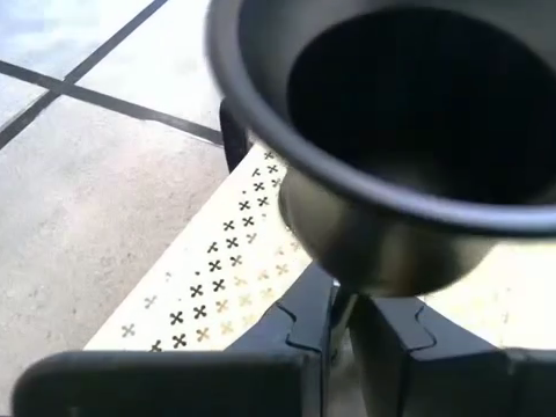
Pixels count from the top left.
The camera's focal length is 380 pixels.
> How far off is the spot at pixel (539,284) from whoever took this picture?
32.5 centimeters
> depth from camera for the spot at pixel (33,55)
154.7 centimeters
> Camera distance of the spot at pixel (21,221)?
113.5 centimeters
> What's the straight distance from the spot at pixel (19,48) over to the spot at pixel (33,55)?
8.5 centimeters
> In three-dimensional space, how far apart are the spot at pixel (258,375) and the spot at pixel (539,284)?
38.2 centimeters
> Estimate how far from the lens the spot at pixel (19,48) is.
157.6 centimeters
